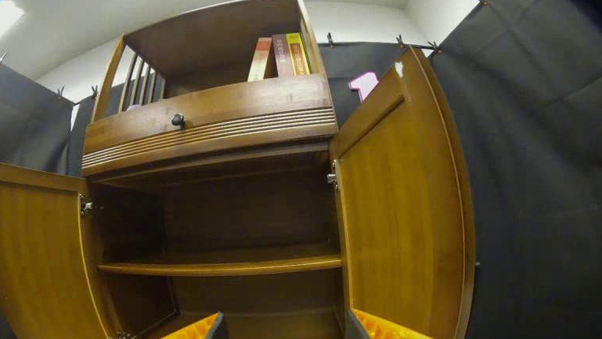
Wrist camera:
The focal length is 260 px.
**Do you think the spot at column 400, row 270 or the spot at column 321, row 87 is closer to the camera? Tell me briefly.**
The spot at column 400, row 270 is closer to the camera.

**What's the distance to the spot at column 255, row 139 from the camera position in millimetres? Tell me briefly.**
Around 443 millimetres.

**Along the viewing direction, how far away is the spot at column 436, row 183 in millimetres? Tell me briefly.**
I'd say 170 millimetres.

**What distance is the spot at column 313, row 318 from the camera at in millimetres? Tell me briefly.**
Close to 728 millimetres.

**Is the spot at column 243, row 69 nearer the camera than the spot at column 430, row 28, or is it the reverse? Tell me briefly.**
The spot at column 243, row 69 is nearer the lens.

